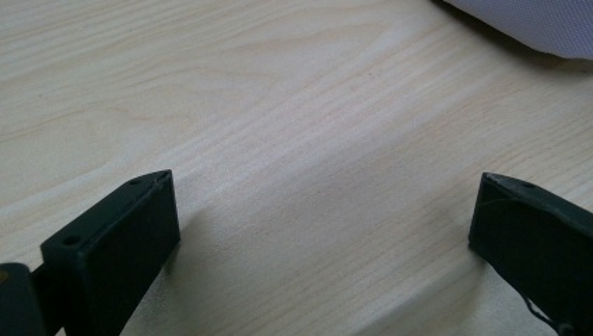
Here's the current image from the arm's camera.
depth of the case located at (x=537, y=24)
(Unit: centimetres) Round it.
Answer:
12 centimetres
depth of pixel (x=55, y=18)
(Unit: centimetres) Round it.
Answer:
15 centimetres
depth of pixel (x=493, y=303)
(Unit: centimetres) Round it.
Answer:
9 centimetres
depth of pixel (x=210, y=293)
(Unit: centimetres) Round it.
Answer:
9 centimetres
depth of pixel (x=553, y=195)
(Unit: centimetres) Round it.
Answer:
7 centimetres
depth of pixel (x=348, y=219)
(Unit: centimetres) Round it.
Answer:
10 centimetres
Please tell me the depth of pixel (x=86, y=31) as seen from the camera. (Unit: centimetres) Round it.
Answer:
14 centimetres
